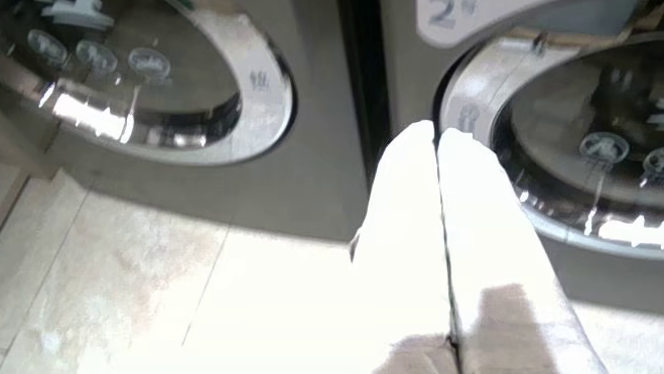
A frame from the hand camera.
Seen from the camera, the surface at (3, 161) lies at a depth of 1.44 metres.
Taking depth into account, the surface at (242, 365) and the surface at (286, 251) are 0.24 metres apart.
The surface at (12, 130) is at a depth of 1.32 metres.
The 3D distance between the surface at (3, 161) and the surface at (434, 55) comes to 1.11 metres.
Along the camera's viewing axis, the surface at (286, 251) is 1.34 metres out.
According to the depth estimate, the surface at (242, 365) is 1.25 metres from the camera.
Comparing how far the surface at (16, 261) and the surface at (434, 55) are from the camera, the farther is the surface at (16, 261).
